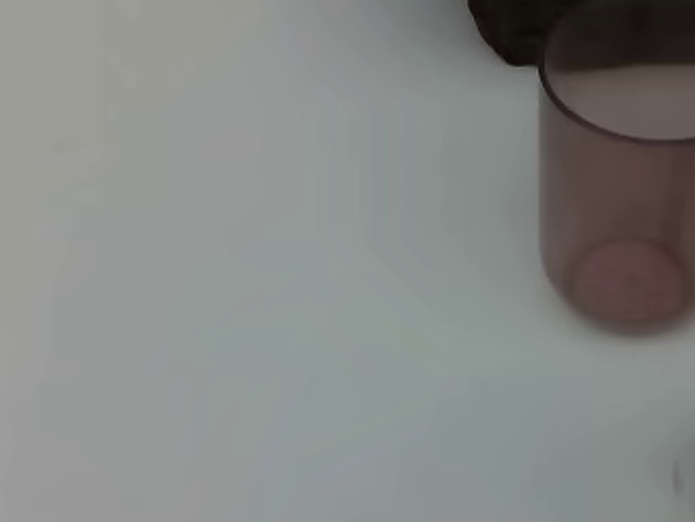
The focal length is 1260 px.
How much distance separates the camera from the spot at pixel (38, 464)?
It's about 390 mm away.
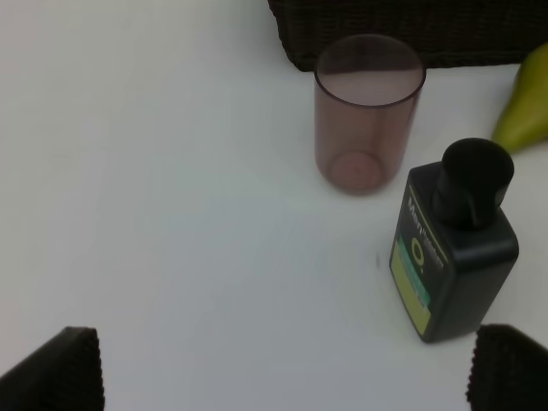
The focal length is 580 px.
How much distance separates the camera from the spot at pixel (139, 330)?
It's about 356 mm away.
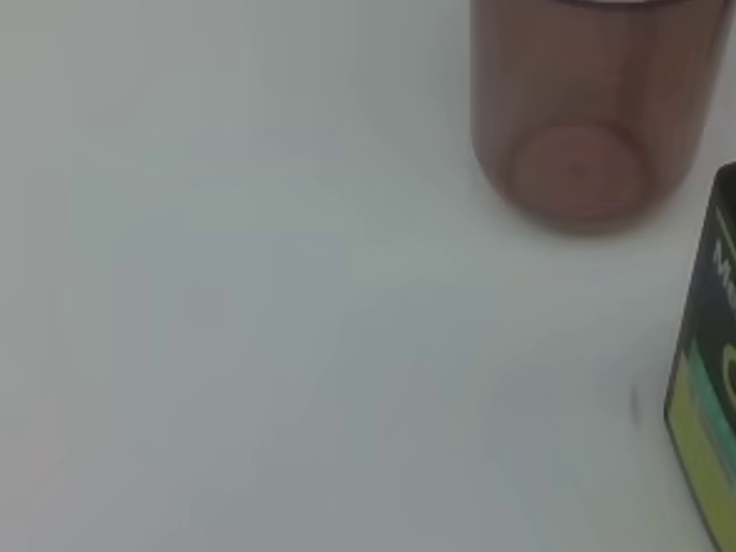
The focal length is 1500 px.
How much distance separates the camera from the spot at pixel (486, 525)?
It's about 374 mm away.
